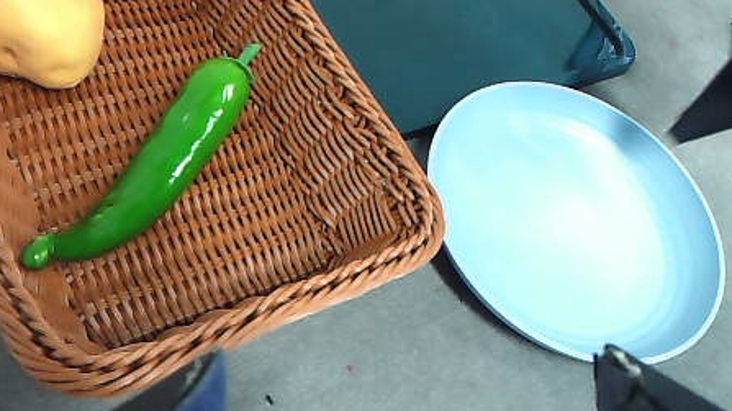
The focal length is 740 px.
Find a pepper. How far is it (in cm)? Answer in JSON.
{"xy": [202, 115], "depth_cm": 36.6}
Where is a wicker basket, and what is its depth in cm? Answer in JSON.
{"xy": [315, 205], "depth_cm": 39.7}
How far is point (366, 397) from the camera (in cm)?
36.4
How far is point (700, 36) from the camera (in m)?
0.630
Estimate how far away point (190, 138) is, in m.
0.360
